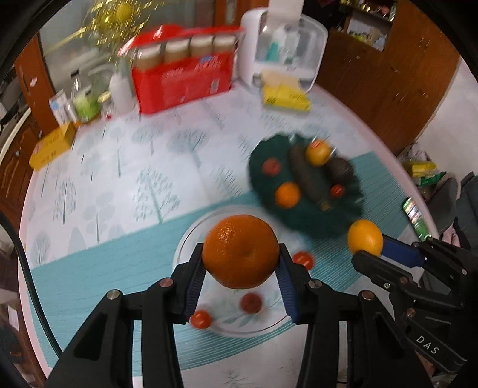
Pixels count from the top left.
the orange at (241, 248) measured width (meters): 0.043
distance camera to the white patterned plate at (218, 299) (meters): 0.227
